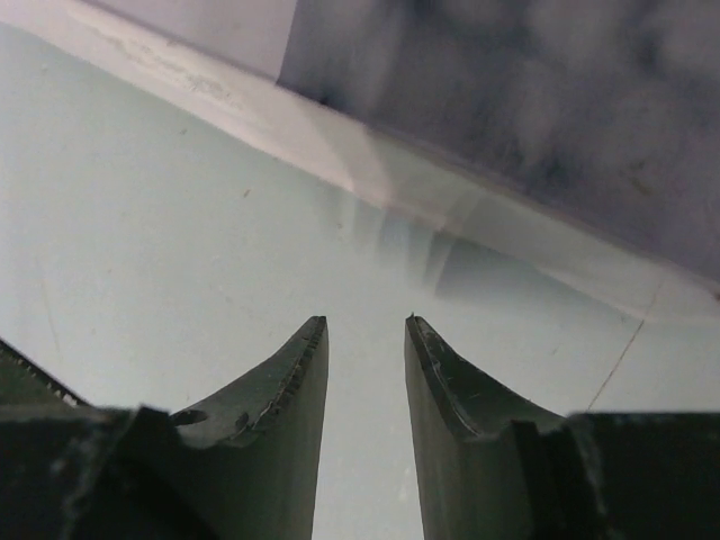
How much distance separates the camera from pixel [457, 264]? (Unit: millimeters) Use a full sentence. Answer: From the lens, pixel [457, 264] is about 151 millimeters away.
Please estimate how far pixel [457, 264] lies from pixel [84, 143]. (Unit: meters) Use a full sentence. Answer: The segment joining pixel [457, 264] and pixel [84, 143] has a length of 0.17 meters.
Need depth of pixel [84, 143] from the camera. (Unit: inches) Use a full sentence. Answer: The distance between the lens and pixel [84, 143] is 8 inches.
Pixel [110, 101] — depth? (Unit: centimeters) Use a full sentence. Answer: The depth of pixel [110, 101] is 20 centimeters.
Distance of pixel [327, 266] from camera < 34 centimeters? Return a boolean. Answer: true
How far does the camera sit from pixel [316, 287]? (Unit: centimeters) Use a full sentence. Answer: From the viewpoint of this photo, pixel [316, 287] is 18 centimeters away.
